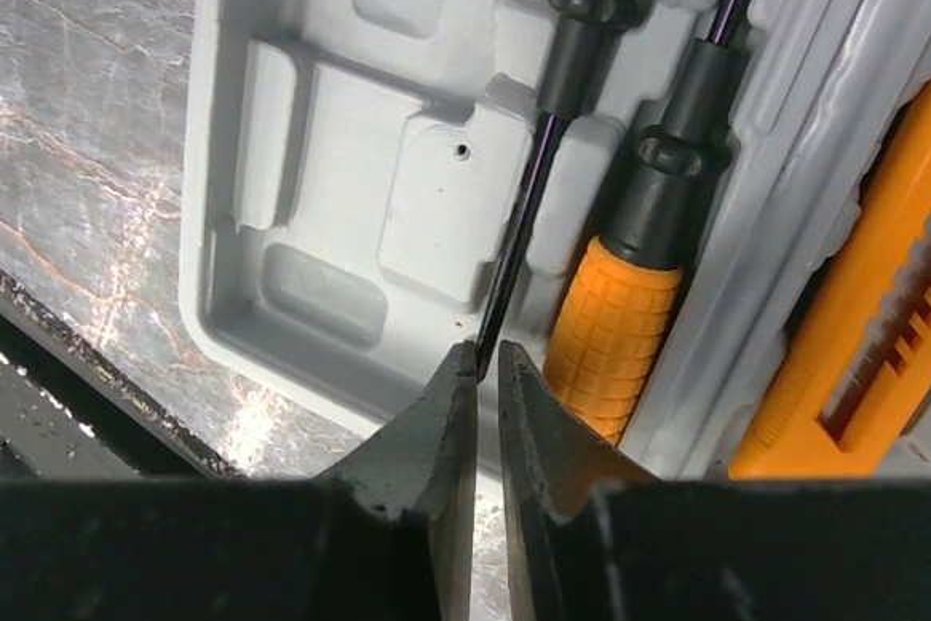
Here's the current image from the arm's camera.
### The gripper needs to line up with the screwdriver located at [626, 281]; what side-to-side move does that take? (Unit: inches) No need to be exact.
From here, 1 inch to the right.

